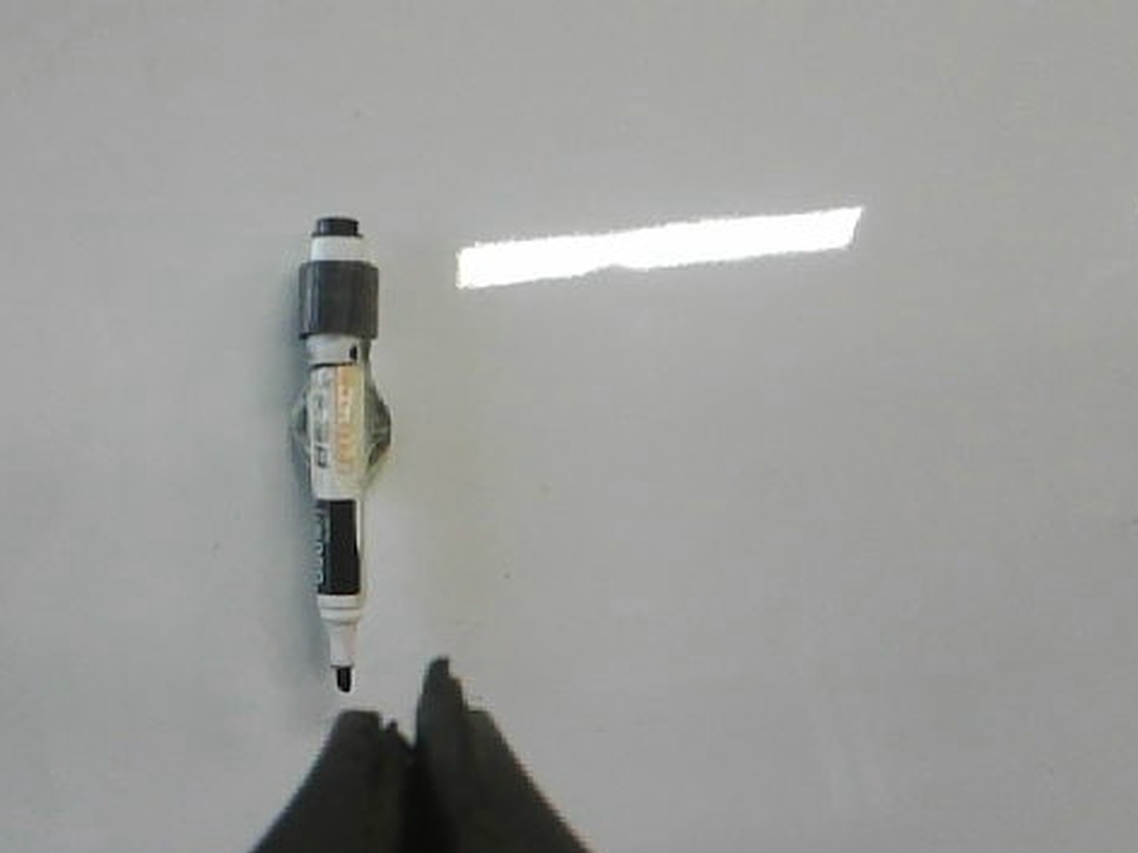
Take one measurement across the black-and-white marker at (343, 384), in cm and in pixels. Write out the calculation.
Real span ≈ 13.9 cm
Edges: (339, 217), (351, 687)
Span in the image = √((351 - 339)² + (687 - 217)²) = 470 px
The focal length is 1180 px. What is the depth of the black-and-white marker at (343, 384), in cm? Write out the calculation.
Depth = focal length × real span / span in the image = 1180 × 13.9 / 470 = 34.9 cm
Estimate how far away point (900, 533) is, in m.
0.37
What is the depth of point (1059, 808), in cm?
38.7
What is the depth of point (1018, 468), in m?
0.37
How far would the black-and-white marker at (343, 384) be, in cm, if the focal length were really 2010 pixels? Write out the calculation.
Depth = focal length × real span / span in the image = 2010 × 13.9 / 470 = 59.4 cm
